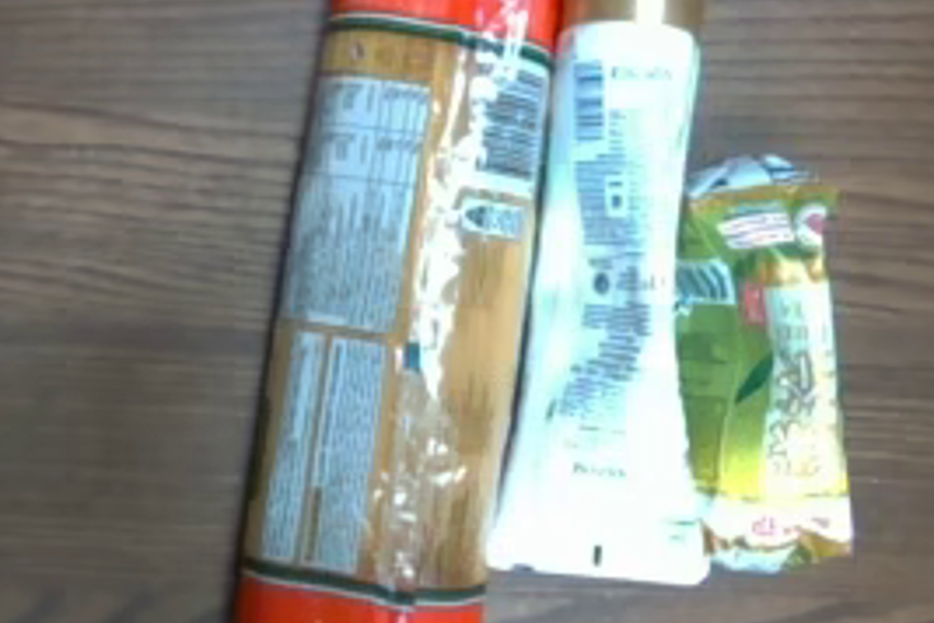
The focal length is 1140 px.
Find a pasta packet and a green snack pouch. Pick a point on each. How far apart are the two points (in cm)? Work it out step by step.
Pasta packet: pixel (393, 358), depth ≈ 36.1 cm
Green snack pouch: pixel (760, 372), depth ≈ 37.4 cm
Difference in the image plane ≈ 11.9 cm
Depth difference = 37.4 − 36.1 = 1.3 cm
Distance = √(difference in the image plane² + depth difference²) = √(11.9² + 1.3²) = 12.0 cm
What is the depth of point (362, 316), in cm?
36.1
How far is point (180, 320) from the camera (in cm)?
38.7
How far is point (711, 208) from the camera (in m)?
0.38
